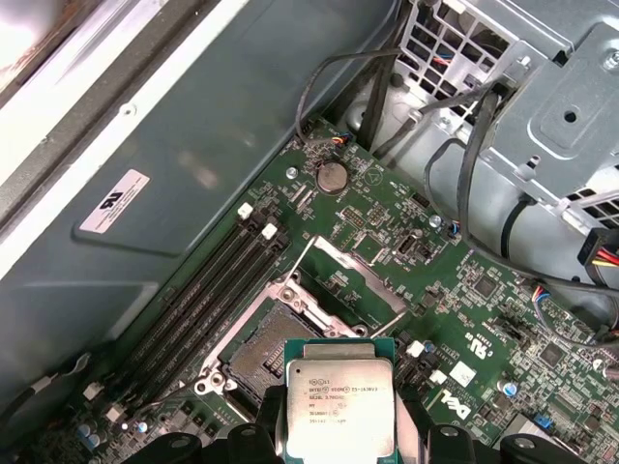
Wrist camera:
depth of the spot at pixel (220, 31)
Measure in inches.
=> 4.5 inches
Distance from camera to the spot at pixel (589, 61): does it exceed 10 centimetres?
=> Yes
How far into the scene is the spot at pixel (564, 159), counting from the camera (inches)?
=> 6.8 inches
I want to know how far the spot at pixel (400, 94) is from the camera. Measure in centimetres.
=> 27.9 centimetres
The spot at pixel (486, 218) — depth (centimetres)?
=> 26.3 centimetres
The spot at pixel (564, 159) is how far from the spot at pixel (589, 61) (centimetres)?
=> 4.6 centimetres
